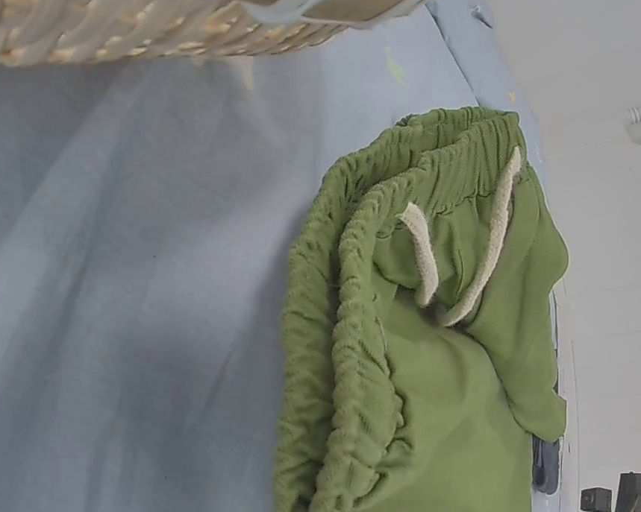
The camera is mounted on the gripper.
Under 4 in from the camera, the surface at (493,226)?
Nope
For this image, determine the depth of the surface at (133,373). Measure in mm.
88
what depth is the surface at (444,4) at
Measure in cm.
56.7
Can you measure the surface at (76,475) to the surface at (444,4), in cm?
72.0
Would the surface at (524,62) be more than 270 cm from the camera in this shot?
Nope
